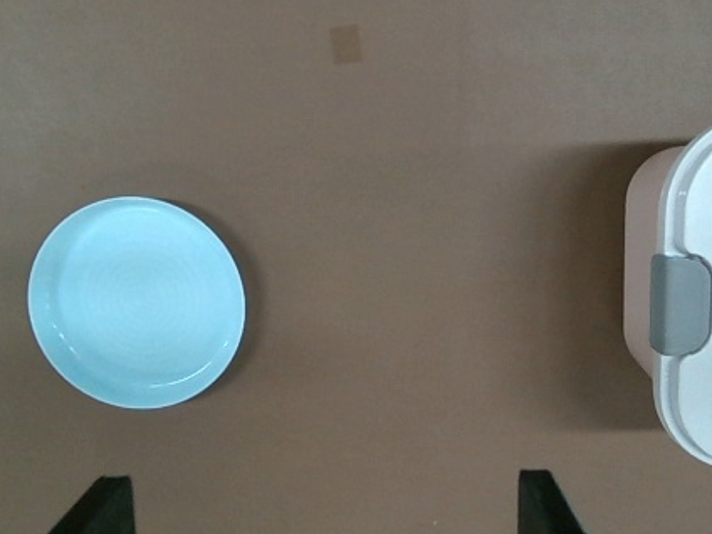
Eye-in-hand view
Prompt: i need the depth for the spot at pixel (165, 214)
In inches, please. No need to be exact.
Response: It's about 22 inches away.

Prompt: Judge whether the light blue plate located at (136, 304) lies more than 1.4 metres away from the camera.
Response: No.

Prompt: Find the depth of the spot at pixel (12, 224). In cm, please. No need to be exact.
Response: Roughly 57 centimetres from the viewpoint.

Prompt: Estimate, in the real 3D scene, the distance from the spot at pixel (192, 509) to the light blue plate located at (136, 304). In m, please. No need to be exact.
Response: Around 0.20 metres.

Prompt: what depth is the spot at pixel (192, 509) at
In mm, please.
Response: Roughly 611 millimetres.

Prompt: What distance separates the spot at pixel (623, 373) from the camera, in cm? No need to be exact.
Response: About 57 centimetres from the camera.

